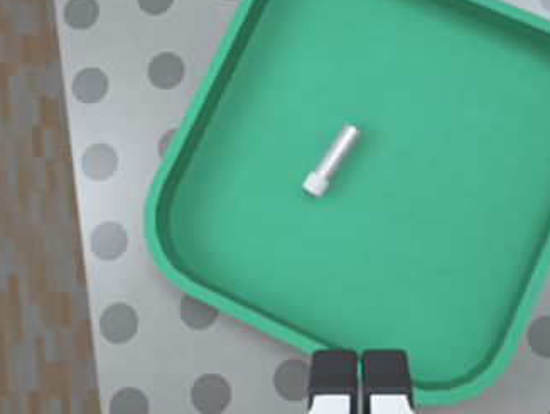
How far from the camera would you say the tray at (417, 181) is?
446 mm

How far from the camera would you say the battery at (333, 159) is?
442 mm

How far from the camera would you say point (527, 264) is?
430 mm

How far from the camera would you say point (422, 17) is?
453 mm

How far from the camera would you say point (66, 195) is?
1471 mm

How far from the camera would you say point (544, 235) is?
417 mm

Less than 900 mm from the camera: is that where point (225, 306) is? True or false?
True

How long would a straight line from the tray at (417, 181) to the battery at (333, 159) be?
58 mm

